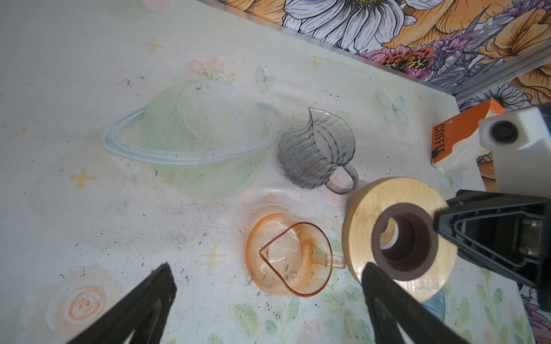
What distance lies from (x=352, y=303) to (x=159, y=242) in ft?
1.03

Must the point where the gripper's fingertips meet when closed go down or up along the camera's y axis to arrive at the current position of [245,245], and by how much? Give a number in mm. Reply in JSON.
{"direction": "down", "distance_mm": 60}

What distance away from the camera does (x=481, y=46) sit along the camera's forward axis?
0.54 metres

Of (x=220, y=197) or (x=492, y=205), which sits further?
(x=220, y=197)

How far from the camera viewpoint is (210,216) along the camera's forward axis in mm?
279

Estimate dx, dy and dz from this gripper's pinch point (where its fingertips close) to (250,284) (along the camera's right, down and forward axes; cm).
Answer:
(-2.5, 10.7, 18.1)

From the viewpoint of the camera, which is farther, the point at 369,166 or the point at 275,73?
the point at 369,166

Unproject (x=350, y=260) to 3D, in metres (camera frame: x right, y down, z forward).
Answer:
(0.066, 0.072, 0.156)

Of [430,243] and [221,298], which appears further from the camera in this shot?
[221,298]

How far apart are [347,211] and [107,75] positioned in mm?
360

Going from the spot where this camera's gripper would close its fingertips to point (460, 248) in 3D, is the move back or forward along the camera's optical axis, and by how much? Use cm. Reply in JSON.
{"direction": "forward", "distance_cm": 6.9}

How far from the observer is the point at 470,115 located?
474 mm

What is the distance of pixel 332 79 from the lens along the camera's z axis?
459 millimetres

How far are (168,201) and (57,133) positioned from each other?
153 millimetres

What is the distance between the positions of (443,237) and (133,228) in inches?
12.93

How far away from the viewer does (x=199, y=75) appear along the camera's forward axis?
1.098 ft

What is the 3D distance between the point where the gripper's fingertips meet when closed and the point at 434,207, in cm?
16.0

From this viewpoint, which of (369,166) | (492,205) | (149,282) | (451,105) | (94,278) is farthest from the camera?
(451,105)

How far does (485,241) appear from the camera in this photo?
17.5 centimetres

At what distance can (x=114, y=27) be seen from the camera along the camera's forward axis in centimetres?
30.4

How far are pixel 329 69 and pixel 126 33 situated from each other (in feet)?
1.33

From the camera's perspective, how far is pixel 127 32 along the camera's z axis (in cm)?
30.8

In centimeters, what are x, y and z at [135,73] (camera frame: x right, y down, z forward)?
(-20.4, -13.2, 29.5)

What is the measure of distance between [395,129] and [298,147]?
0.35m

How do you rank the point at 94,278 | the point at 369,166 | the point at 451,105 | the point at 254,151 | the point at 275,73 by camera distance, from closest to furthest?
the point at 94,278 < the point at 254,151 < the point at 275,73 < the point at 369,166 < the point at 451,105

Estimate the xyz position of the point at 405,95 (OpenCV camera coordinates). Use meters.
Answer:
(0.395, -0.189, 0.558)

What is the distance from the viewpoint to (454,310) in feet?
1.33
